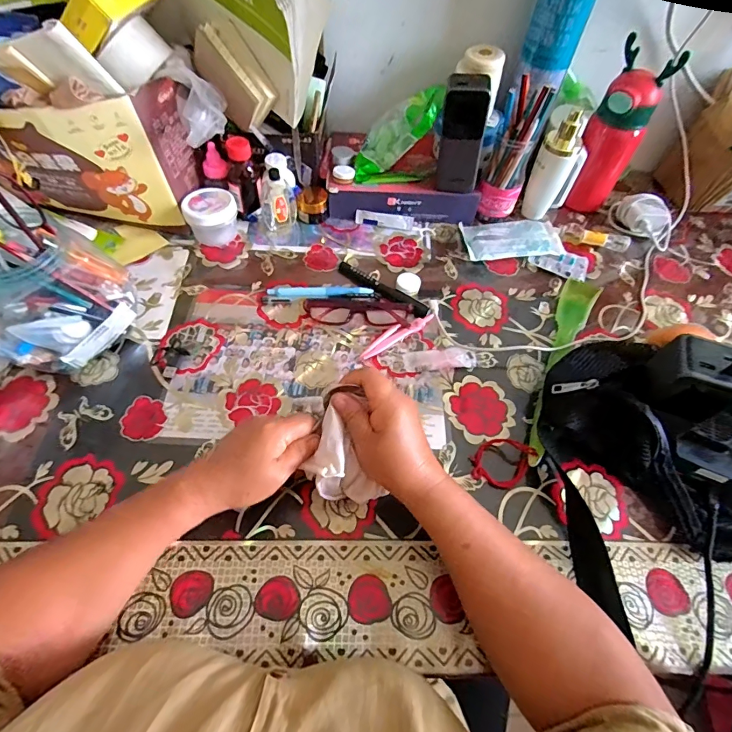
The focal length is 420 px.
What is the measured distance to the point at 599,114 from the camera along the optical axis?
0.568 metres

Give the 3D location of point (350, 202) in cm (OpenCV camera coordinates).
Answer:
(-2.2, -23.4, 60.0)

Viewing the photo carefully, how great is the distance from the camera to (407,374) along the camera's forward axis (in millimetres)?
483

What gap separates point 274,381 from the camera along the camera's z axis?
0.471 meters

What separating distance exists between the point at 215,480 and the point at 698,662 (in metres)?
0.420

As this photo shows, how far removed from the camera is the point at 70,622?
11.64 inches

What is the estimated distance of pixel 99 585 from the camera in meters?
0.308

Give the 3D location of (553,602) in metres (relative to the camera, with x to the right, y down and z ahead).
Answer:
(0.136, 0.171, 0.304)

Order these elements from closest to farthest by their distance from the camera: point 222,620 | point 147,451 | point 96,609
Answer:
1. point 96,609
2. point 222,620
3. point 147,451

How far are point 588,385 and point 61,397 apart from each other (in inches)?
21.28

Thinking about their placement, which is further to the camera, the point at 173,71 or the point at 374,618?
the point at 173,71

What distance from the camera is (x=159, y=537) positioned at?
32.7 centimetres

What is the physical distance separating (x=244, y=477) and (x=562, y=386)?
31.6cm

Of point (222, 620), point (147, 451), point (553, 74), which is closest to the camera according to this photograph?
point (222, 620)

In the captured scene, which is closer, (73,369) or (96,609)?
(96,609)

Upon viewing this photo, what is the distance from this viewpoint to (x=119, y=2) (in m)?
0.417

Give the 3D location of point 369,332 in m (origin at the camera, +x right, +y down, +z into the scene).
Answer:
(0.004, -0.040, 0.511)

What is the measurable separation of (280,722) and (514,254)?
21.90 inches

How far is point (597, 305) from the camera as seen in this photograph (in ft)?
1.812

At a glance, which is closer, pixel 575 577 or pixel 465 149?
pixel 575 577

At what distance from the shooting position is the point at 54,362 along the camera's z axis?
0.445 metres

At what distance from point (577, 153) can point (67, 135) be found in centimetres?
60.5

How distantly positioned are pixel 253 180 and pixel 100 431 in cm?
36.6
